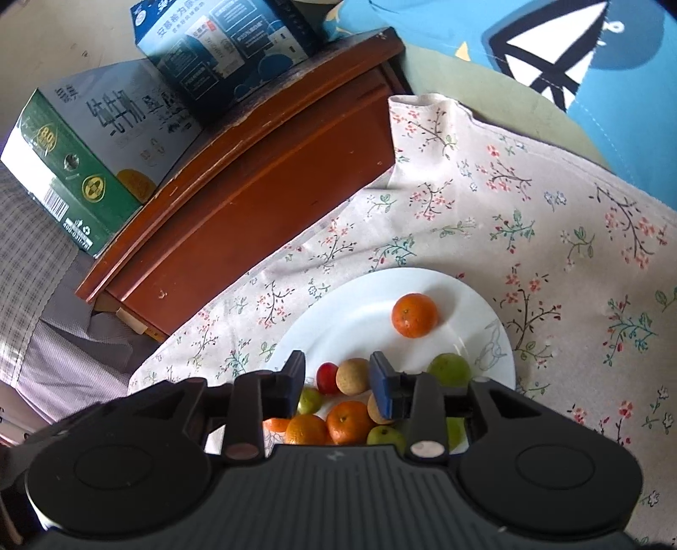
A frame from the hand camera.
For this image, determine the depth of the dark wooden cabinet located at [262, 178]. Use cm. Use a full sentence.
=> The z-distance from the camera to the dark wooden cabinet located at [262, 178] is 31.5 cm.
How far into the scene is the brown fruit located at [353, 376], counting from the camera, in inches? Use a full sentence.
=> The distance between the lens and the brown fruit located at [353, 376] is 8.2 in.
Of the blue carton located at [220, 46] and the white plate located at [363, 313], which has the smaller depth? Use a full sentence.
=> Depth-wise, of the blue carton located at [220, 46] and the white plate located at [363, 313], the nearer is the white plate.
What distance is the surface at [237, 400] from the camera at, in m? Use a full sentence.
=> In camera coordinates, the surface at [237, 400] has a depth of 0.077 m.
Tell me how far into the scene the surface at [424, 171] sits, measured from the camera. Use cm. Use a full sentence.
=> The z-distance from the camera to the surface at [424, 171] is 31.7 cm.
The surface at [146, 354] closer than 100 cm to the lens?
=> yep
